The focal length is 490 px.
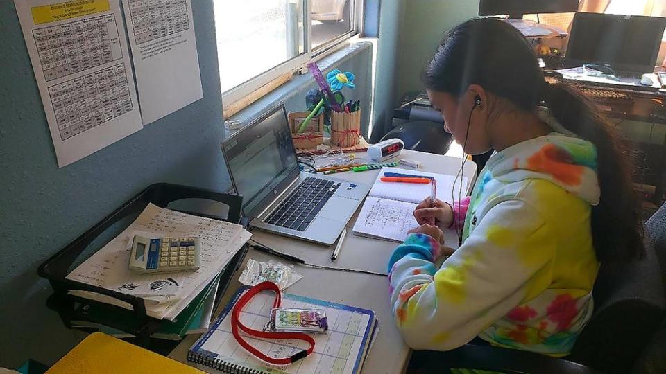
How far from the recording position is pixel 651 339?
2.90 ft

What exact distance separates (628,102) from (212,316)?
2.59m

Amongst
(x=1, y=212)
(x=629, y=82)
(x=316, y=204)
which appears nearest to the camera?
(x=1, y=212)

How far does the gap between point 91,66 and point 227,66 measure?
0.80 metres

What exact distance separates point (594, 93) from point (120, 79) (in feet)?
8.29

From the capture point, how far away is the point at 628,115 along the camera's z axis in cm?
268

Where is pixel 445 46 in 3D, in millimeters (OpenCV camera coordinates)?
(226, -282, 990)

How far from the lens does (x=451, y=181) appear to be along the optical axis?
1.46 metres

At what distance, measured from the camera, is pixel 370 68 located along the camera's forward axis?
2.76 meters

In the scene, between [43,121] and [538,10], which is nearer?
[43,121]

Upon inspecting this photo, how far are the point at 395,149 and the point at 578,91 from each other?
693 mm

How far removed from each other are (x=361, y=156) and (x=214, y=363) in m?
0.97

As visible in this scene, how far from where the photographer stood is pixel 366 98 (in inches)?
109

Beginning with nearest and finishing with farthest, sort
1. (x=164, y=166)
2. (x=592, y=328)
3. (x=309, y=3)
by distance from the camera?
(x=592, y=328)
(x=164, y=166)
(x=309, y=3)

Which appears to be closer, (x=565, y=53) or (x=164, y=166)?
(x=164, y=166)

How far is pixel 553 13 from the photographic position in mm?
2775

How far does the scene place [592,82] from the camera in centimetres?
267

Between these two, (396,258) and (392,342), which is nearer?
(392,342)

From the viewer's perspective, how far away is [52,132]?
812mm

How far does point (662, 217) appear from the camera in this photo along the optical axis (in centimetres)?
107

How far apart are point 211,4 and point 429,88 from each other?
1.88 ft

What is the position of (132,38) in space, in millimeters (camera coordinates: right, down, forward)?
(-386, -286, 951)

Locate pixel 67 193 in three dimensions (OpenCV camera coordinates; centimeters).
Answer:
(-46, 1, 86)
